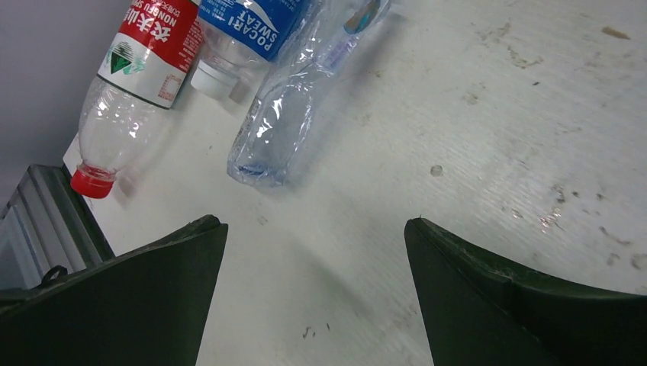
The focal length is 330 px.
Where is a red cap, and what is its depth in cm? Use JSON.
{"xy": [93, 181], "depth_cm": 29.3}
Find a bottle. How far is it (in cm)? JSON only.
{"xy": [144, 66], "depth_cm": 26.4}
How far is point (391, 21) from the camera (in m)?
0.23
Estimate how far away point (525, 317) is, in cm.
6.5
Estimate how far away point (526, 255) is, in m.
0.17
